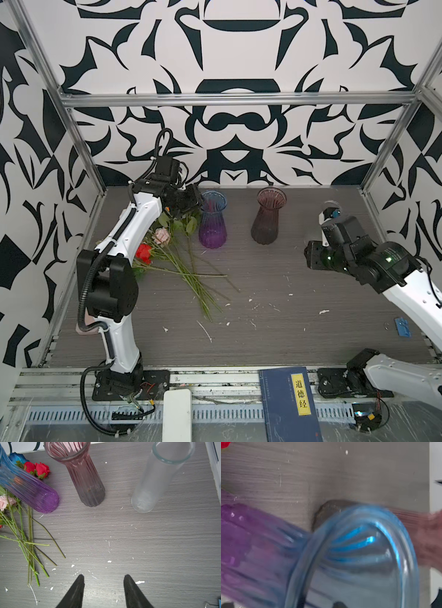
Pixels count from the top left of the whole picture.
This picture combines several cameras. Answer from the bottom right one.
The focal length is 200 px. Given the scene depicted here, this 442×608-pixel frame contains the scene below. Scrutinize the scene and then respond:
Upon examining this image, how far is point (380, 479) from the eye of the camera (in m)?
0.538

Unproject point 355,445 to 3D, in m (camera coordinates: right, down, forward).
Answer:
(0.049, -0.167, 0.463)

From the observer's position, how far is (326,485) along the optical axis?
400 mm

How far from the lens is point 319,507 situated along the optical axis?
388 millimetres

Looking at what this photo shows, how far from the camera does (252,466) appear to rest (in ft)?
0.924

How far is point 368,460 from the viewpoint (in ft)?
1.639

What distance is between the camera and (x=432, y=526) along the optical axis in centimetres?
27.0

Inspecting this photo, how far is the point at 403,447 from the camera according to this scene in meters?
0.618

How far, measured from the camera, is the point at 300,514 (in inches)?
14.02

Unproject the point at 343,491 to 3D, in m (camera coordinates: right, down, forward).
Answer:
(0.021, -0.067, 0.438)

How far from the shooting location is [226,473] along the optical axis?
0.829 ft

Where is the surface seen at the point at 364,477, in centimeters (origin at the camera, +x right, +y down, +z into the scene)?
(7.0, -10.3, 49.1)

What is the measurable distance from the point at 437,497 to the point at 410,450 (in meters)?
0.213
